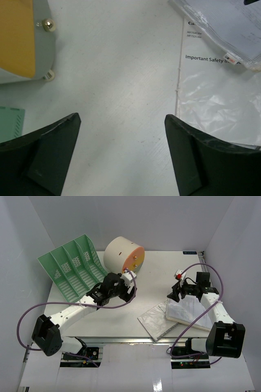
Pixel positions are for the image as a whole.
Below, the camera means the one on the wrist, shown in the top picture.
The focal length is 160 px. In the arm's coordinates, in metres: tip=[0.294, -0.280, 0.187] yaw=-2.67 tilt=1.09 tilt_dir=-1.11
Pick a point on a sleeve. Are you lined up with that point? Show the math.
Sleeve: pixel (212, 94)
Going straight down, the gripper lands at: (123, 125)
Error right in the picture ≈ 0.176 m
Error up in the picture ≈ 0.062 m
Picture right, in the arm's axes = (cos(yaw), sin(yaw)) = (cos(-2.67), sin(-2.67)) = (-0.891, -0.454)
Picture up, in the arm's axes = (-sin(yaw), cos(yaw)) = (0.454, -0.891)
Move = error right · picture right + error up · picture up = 0.176 · (-0.891, -0.454) + 0.062 · (0.454, -0.891) = (-0.129, -0.135) m
Goal = tip + move = (0.294, -0.280) + (-0.129, -0.135) = (0.165, -0.415) m
Length of the move = √((-0.129)² + (-0.135)²) = 0.187 m
Lined up (within 0.02 m)? 0.187 ≥ 0.02, so no
